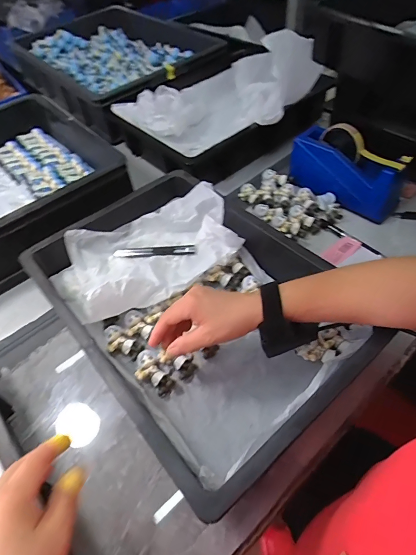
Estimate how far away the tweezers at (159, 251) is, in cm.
60.1
